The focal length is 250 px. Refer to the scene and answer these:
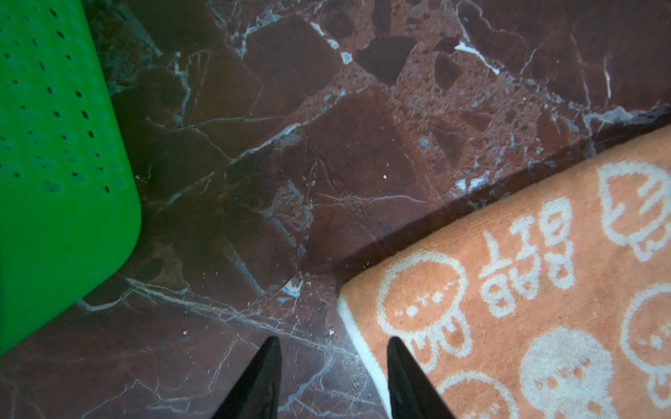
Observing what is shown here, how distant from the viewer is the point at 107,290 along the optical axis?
0.461ft

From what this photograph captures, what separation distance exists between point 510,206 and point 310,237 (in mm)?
106

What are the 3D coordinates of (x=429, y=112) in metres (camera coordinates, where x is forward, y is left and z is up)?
(0.136, -0.051, 0.049)

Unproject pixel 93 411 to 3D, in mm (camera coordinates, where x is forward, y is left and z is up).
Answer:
(146, 141, -110)

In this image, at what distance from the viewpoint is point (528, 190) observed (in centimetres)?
13.5

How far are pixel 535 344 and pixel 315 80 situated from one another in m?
0.183

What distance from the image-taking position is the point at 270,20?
0.430ft

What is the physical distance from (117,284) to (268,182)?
0.331 ft

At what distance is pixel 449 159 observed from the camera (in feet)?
0.455

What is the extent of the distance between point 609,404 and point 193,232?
25.2 cm

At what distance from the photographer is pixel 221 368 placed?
145 millimetres

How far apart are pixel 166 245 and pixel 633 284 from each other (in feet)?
0.844

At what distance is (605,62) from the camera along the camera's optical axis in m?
0.135

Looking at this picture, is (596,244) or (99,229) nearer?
(99,229)

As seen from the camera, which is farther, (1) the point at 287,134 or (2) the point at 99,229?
(1) the point at 287,134

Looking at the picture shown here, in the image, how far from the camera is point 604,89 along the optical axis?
0.137 m

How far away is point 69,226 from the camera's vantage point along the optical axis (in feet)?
0.278

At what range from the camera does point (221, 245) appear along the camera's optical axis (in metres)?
0.140

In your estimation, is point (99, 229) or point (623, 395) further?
point (623, 395)

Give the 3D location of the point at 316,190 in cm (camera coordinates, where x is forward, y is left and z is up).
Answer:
(13.8, 1.0, 1.0)

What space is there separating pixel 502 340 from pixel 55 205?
205mm
